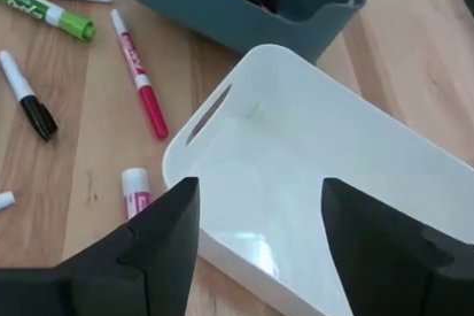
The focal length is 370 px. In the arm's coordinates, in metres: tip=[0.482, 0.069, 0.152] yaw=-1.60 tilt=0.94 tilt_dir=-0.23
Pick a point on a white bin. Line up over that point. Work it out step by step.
White bin: at (340, 147)
Spot straight below the gripper: (177, 280)
Offset right in the picture: about 0.118 m
Offset up in the picture: about 0.098 m
Picture right, in the arm's axes = (cos(yaw), sin(yaw)) = (cos(-1.60), sin(-1.60)) = (-0.029, -1.000)
Picture up, in the arm's axes = (-sin(yaw), cos(yaw)) = (1.000, -0.029)
Move = offset right * picture right + offset up * picture up = 0.118 * (-0.029, -1.000) + 0.098 * (1.000, -0.029) = (0.095, -0.121) m
Goal = tip + move = (0.482, 0.069) + (0.095, -0.121) = (0.577, -0.052) m
Length of the move = sqrt(0.095^2 + (-0.121)^2) = 0.154 m
Lined up to begin with (within 0.02 m)? 0.154 >= 0.02, so no
